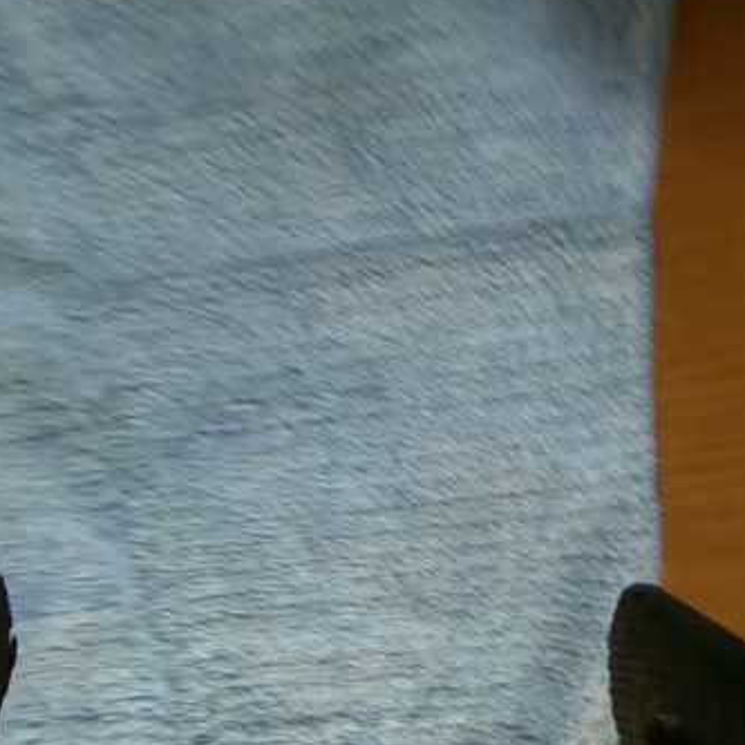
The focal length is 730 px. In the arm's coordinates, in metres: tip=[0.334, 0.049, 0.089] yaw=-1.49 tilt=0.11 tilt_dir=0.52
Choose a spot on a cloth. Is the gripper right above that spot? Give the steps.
Cloth: at (126, 262)
Where the gripper would land: (327, 378)
Offset right in the image ≈ -0.052 m
Offset up in the image ≈ 0.030 m
Image right, in the arm's axes = (cos(yaw), sin(yaw)) = (cos(-1.49), sin(-1.49)) = (0.081, -0.997)
Image up, in the arm's axes = (-sin(yaw), cos(yaw)) = (0.997, 0.081)
Move = offset right × image right + offset up × image up = -0.052 × (0.081, -0.997) + 0.030 × (0.997, 0.081) = (0.026, 0.054) m
Goal = tip + move = (0.334, 0.049) + (0.026, 0.054) = (0.360, 0.103) m
Distance to move = √(0.026² + 0.054²) = 0.060 m
Lined up (within 0.02 m)? 0.060 ≥ 0.02, so no
